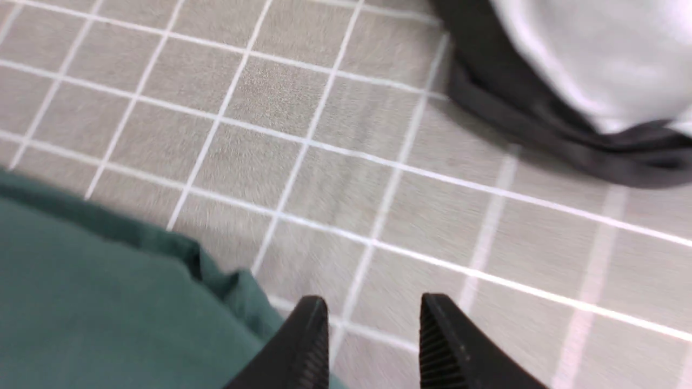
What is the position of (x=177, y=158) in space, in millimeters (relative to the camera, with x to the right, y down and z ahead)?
(-84, -21, 230)

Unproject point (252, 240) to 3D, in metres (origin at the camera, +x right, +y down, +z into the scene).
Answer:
(-0.046, 0.016, 0.216)

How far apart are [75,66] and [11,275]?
10.7 centimetres

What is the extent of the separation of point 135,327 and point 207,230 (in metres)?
0.049

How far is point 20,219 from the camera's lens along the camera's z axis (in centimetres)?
22.7

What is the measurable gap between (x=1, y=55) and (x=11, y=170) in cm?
6.8

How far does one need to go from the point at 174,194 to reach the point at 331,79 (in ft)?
0.295

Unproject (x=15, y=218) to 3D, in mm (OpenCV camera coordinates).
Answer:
(-158, 7, 227)

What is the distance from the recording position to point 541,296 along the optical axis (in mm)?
198

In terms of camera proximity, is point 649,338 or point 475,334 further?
point 649,338

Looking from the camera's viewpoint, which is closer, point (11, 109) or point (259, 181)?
point (259, 181)

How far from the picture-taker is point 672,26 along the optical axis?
15.7 cm

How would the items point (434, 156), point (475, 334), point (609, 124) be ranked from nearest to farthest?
point (475, 334) → point (609, 124) → point (434, 156)

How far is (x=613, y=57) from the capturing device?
6.93 inches

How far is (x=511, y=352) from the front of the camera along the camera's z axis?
194 millimetres

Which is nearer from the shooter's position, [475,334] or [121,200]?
[475,334]

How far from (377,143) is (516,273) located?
8.1 cm

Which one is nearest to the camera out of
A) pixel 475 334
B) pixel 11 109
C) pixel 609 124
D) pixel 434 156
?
pixel 475 334

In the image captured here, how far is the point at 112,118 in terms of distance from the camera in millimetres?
240

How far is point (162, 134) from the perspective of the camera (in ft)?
0.769

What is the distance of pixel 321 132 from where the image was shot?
0.225m

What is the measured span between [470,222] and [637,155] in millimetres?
68

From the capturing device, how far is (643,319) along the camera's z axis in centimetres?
19.2
